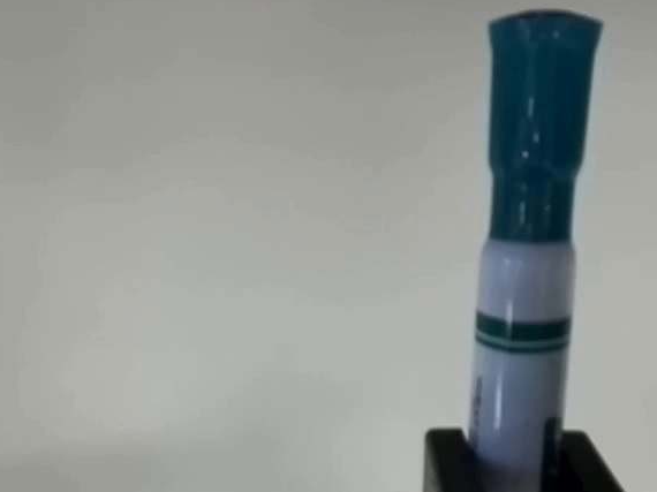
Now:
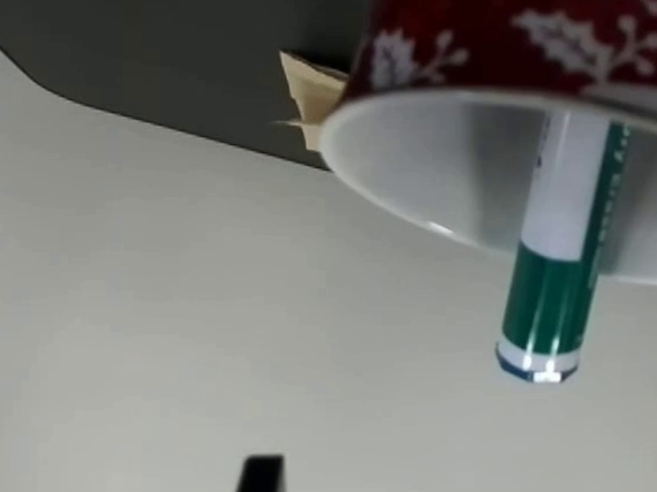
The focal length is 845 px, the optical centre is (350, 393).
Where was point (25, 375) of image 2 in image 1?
[34, 215]
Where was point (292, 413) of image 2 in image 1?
[315, 201]
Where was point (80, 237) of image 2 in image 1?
[54, 55]
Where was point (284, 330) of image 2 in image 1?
[290, 113]
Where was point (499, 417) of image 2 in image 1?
hidden
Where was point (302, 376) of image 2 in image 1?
[319, 160]
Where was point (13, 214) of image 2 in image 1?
out of view
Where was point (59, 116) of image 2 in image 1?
out of view
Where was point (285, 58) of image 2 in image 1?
out of view
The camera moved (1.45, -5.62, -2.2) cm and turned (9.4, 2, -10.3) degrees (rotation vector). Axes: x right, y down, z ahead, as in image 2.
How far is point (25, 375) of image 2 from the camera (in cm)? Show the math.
Same point in image 1: (34, 215)
Lens distortion: small
Without the rotation = (34, 215) rotated by (-9.4, -2, 10.3) degrees = (33, 299)
Shift in y = 299 − 375 = -76 px
Pixels from centre = 299 − 393 = -94 px
Depth = (focal length × move down − pixels from centre × move ahead) / shift = (845 × (-5.62) − (-94) × (-2.2)) / (-76) = (-4748.9 − 206.8) / (-76) = -4955.7 / (-76) = 65.2 cm
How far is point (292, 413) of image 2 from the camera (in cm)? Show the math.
Same point in image 1: (315, 201)
Lens distortion: small
Without the rotation = (315, 201) rotated by (-9.4, -2, 10.3) degrees = (309, 336)
Shift in y = 336 − 413 = -77 px
Pixels from centre = 336 − 393 = -57 px
Depth = (focal length × move down − pixels from centre × move ahead) / shift = (845 × (-5.62) − (-57) × (-2.2)) / (-77) = (-4748.9 − 125.4) / (-77) = -4874.3 / (-77) = 63.3 cm
